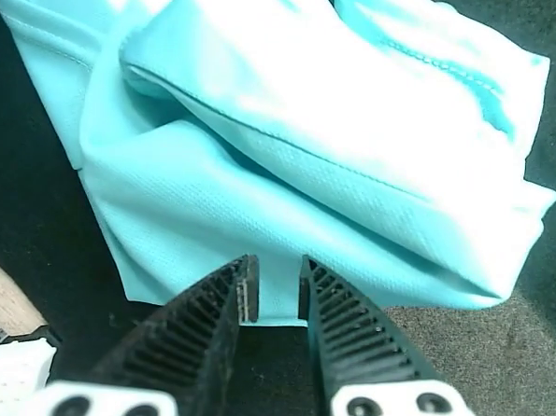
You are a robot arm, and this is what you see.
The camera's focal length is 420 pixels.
The point at [154, 355] is at a depth of 3.5 in.
The range from the camera to the point at [360, 29] is 8.0 in.
The point at [154, 355] and the point at [466, 326] sit about 7.9 in from each other.
